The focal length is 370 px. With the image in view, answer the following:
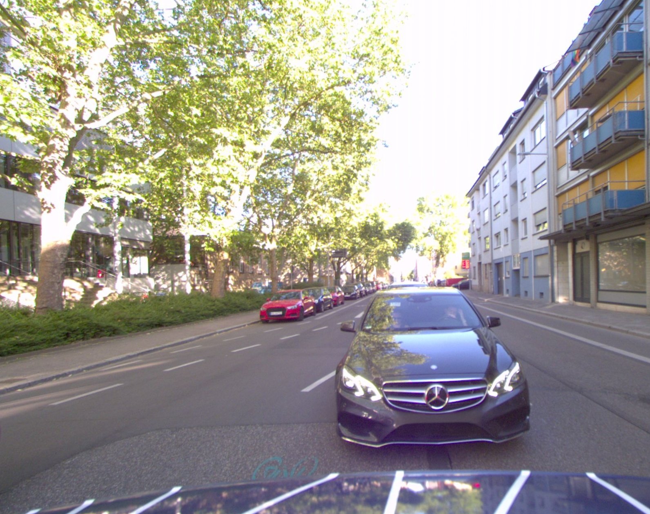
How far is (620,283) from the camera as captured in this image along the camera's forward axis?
1427 cm

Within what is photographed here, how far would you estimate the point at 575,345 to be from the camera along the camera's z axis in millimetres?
8153

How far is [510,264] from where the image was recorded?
27953 millimetres

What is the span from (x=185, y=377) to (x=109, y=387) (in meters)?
1.22

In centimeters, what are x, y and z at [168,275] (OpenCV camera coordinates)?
(-1633, 222, 4529)

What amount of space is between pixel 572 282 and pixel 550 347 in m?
11.2

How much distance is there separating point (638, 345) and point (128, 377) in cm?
1169

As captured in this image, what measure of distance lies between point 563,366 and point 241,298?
19400 mm

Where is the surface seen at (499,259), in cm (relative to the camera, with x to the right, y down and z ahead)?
(1617, 19, 3168)

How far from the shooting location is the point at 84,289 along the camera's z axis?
2205 centimetres

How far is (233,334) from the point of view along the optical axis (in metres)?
14.7

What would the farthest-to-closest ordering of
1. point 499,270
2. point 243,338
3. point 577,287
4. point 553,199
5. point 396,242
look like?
point 396,242 → point 499,270 → point 553,199 → point 577,287 → point 243,338

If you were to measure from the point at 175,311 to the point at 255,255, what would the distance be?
1519 inches

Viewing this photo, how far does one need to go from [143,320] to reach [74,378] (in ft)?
17.6

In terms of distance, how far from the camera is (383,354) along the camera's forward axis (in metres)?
3.76

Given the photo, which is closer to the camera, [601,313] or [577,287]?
[601,313]

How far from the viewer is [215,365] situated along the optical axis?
8730 mm

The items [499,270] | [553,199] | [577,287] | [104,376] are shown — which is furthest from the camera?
[499,270]

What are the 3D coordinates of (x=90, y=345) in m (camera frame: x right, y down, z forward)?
(-6.19, 2.50, 11.62)

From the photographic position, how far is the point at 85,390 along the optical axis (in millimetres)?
7507

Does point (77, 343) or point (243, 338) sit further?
point (243, 338)

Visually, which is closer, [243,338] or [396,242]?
[243,338]

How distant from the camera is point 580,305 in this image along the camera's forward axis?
16051mm
